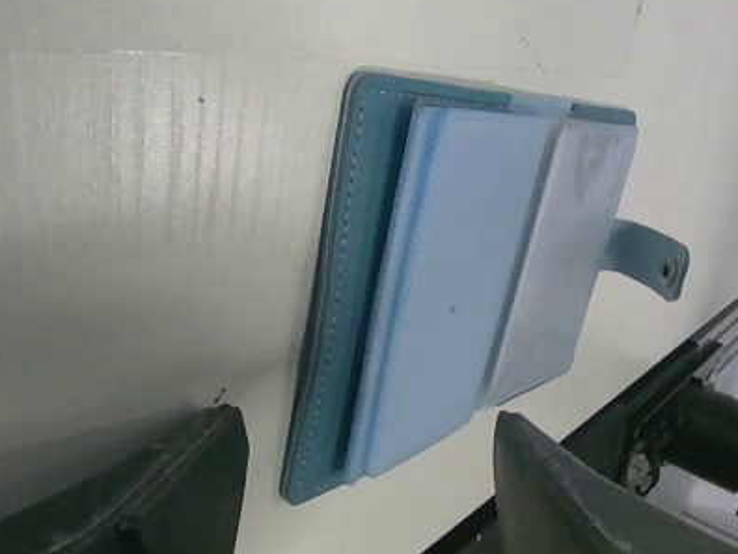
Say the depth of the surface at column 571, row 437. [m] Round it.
About 0.36 m from the camera.
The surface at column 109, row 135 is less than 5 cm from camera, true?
No.
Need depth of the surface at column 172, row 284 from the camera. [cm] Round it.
Looks like 13 cm.
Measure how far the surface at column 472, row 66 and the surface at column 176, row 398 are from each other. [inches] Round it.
4 in
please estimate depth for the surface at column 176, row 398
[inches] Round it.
Roughly 5 in from the viewpoint.
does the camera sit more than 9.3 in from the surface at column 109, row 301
No.
